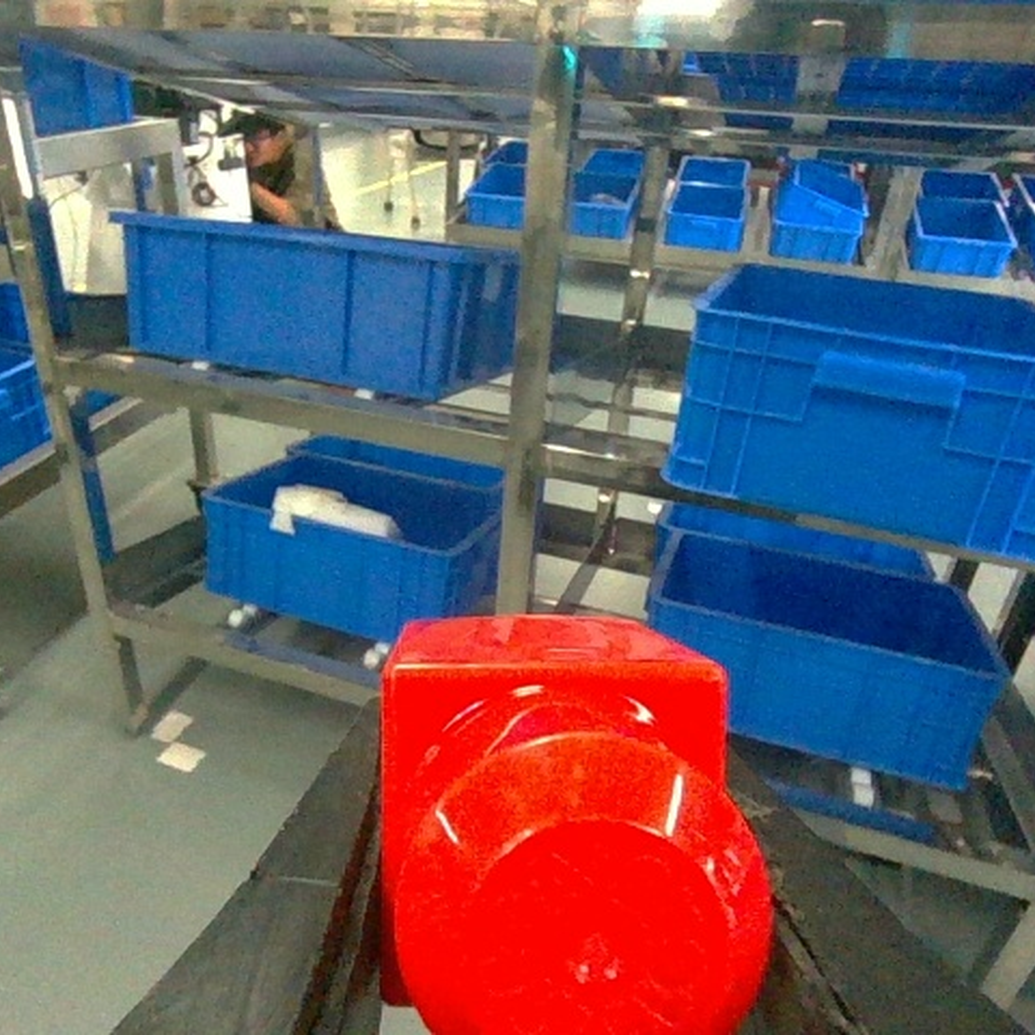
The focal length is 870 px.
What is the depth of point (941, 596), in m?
1.272
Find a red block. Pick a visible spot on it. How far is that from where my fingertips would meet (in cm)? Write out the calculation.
Where the fingertips would meet: at (518, 736), depth ≈ 10.1 cm
Red block: at (576, 885), depth ≈ 6.2 cm
Ahead = object depth - fingertip depth = 6.2 - 10.1 = -3.9 cm
Right of the fingertips ≈ 0.1 cm
Down from the fingertips ≈ 0.2 cm
Straight-line distance = √(ahead² + right² + down²) = √((-3.9)² + 0.1² + 0.2²) = 3.9 cm
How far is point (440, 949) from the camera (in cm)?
6.5
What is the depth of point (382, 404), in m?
1.022
